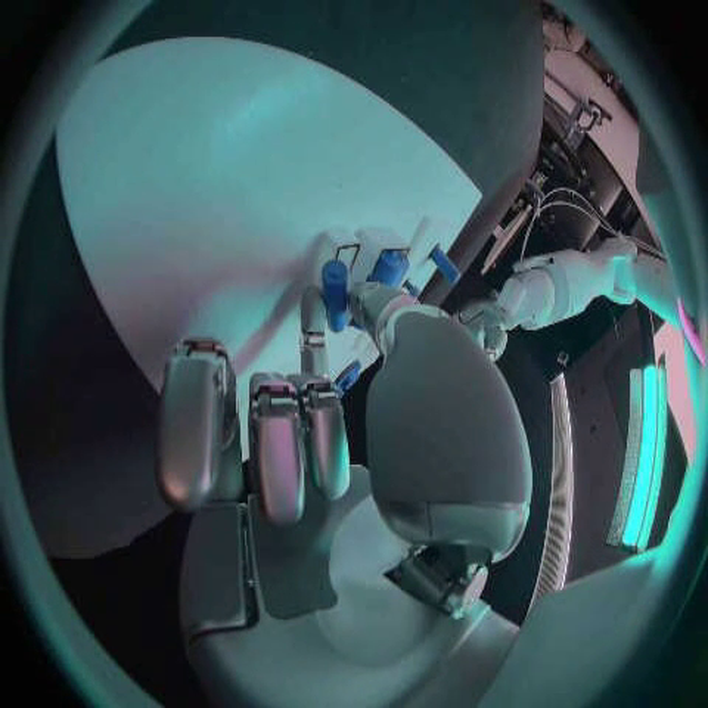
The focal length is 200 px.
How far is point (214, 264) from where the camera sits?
0.238 feet

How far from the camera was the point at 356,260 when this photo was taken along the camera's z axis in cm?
12.7

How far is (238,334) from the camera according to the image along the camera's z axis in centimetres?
11.1

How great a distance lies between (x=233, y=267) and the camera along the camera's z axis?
0.081 metres

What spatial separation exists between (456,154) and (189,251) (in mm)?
206

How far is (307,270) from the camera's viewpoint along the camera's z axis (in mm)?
119

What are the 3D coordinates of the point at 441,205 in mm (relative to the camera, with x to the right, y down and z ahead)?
(95, -121, 174)

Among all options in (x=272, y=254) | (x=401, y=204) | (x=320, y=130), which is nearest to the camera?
(x=320, y=130)

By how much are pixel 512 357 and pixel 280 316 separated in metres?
2.083

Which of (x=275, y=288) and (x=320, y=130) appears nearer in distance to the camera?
(x=320, y=130)

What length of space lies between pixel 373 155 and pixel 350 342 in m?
0.202

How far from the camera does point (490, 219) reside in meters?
0.391

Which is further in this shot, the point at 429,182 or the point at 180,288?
the point at 429,182

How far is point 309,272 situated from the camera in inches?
4.75

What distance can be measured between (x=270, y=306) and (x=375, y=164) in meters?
0.091

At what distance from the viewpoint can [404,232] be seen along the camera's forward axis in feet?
0.536

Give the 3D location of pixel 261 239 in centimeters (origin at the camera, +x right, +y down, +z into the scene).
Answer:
(-4.1, -4.2, 8.2)

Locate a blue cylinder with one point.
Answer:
(335,297)
